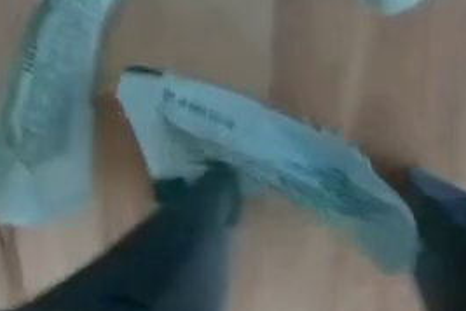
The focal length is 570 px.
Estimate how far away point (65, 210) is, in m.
0.105
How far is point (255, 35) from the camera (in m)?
0.096
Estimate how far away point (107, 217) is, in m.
0.106
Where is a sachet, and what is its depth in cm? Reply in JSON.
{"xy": [224, 126], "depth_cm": 9.3}
